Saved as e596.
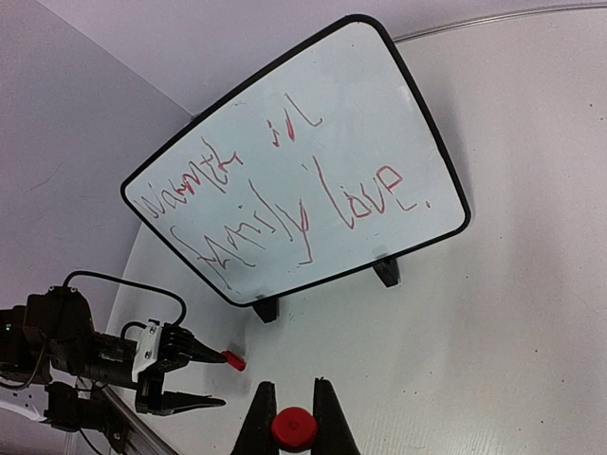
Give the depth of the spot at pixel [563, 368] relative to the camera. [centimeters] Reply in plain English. The spot at pixel [563, 368] sits about 18.5 cm away.
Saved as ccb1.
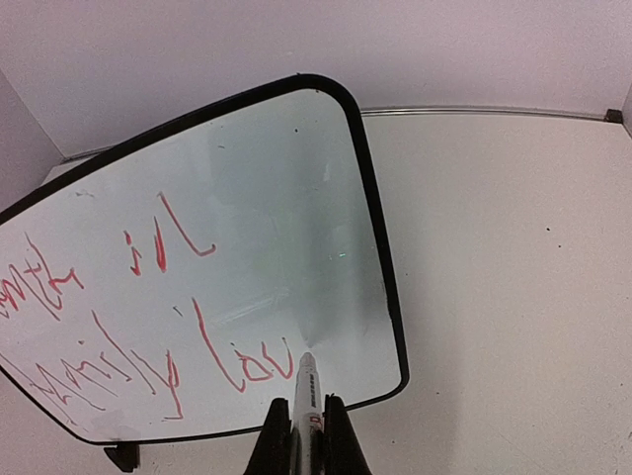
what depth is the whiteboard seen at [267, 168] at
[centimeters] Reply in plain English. It's about 12.9 cm away.
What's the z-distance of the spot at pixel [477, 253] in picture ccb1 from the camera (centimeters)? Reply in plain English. 28.6 cm.
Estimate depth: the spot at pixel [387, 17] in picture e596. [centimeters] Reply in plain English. It's about 47.2 cm away.
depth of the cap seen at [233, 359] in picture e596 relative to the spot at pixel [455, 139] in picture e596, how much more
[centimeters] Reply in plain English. That's about 5.2 cm.
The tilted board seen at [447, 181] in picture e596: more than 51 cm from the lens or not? no
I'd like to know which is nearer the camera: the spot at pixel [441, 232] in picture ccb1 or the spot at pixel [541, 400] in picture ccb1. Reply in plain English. The spot at pixel [541, 400] in picture ccb1 is nearer the lens.
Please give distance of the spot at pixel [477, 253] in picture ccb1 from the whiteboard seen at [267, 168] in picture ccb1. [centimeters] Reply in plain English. Looks like 23.6 cm.
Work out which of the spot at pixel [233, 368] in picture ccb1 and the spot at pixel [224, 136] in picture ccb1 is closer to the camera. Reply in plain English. Closer: the spot at pixel [224, 136] in picture ccb1
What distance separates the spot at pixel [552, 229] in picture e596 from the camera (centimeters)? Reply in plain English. I'd say 23.4 cm.
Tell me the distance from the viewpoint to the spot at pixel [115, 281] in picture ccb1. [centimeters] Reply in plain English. That's 14.7 cm.
